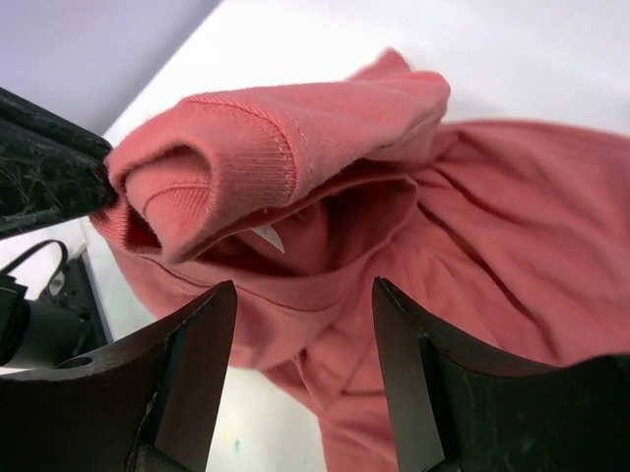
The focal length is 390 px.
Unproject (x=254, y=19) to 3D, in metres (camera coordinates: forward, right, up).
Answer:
(0.463, -0.075, 0.264)

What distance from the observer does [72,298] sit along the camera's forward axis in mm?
411

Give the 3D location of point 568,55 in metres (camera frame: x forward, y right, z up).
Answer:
(0.261, 0.171, 0.125)

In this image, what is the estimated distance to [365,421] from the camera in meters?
0.222

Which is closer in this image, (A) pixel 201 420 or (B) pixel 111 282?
(A) pixel 201 420

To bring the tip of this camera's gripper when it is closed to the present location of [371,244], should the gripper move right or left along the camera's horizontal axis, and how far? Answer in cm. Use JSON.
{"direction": "right", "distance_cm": 4.0}

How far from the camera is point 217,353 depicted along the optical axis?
0.120 meters

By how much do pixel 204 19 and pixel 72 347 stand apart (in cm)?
45.2

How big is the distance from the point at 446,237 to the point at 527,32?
171 mm

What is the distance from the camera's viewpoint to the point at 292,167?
9.2 centimetres

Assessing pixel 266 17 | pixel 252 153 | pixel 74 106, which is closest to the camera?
pixel 252 153

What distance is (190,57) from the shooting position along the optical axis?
0.503m

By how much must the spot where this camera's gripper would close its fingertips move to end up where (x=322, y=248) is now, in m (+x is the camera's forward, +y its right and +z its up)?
(0.092, 0.009, 0.013)

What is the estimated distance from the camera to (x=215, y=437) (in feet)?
0.939

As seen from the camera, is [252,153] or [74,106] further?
[74,106]

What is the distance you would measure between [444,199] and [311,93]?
6.37 inches

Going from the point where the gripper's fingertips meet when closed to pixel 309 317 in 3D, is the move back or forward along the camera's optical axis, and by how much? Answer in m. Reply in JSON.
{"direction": "forward", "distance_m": 0.080}

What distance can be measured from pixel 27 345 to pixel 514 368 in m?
0.401

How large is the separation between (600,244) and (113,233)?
0.737ft

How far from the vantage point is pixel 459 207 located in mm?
247

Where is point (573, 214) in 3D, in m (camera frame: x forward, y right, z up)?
(0.212, 0.141, 0.013)

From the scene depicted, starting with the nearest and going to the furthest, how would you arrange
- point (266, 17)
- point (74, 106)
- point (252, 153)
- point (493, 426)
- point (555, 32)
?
point (493, 426)
point (252, 153)
point (555, 32)
point (266, 17)
point (74, 106)

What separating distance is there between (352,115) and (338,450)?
19.5 cm

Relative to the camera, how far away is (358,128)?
0.379 ft

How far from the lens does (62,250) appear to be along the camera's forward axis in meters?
0.456

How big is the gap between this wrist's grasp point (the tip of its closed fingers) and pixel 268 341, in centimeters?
10.6

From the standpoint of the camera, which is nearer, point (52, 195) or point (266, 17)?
point (52, 195)
